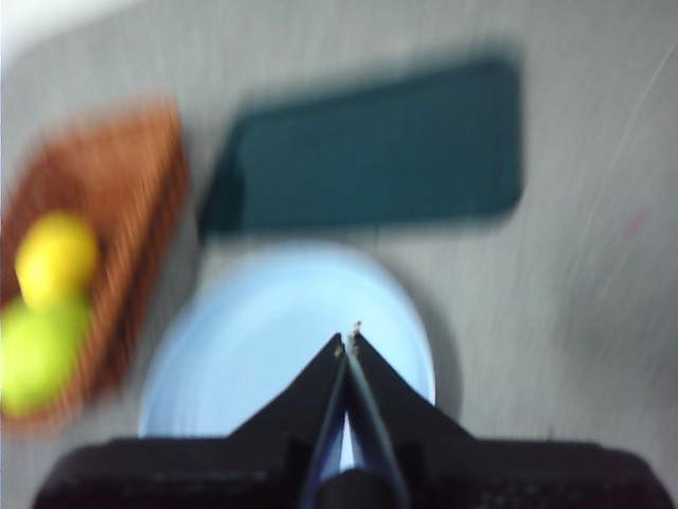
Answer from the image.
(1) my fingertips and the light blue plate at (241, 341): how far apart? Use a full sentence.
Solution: The light blue plate at (241, 341) is located 23.5 centimetres from the end effector's fingertips.
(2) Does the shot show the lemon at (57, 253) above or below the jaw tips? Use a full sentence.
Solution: The lemon at (57, 253) appears above the jaw tips in the shot.
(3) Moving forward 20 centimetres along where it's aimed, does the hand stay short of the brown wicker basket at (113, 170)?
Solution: Yes.
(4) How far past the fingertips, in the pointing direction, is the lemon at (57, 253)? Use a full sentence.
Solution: In the gripper's forward direction, the gap from the tips to the lemon at (57, 253) measures 25.7 centimetres.
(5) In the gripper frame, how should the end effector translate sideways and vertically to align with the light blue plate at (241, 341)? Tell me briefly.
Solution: Move the gripper 7.7 centimetres left and 11.1 centimetres down.
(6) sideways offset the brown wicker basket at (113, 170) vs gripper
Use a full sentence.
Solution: Laterally, the brown wicker basket at (113, 170) lies away from the gripper tips by 23.3 centimetres left.
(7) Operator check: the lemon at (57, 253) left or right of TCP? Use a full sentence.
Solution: Compared with the jaws, the lemon at (57, 253) is off to the left.
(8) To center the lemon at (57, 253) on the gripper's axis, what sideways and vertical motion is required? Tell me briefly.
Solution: Move 23.4 centimetres left and 6.9 centimetres down.
